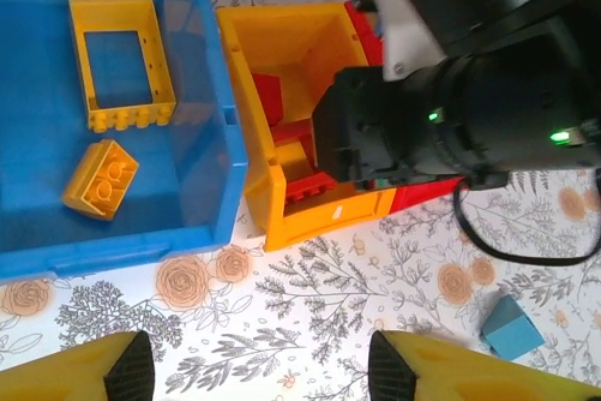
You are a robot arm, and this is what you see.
> On a centred gripper, which side is a bumper pad against the orange lego seen at x=100, y=181 least needed, right or left?
right
> Which direction, right or left, in the image should the blue brick seen at x=510, y=334 be carried to place it onto the orange lego seen at x=100, y=181?
left
> From the camera's view, which way, right or left, would the gripper need to slide to meet the blue brick seen at x=510, y=334?
right
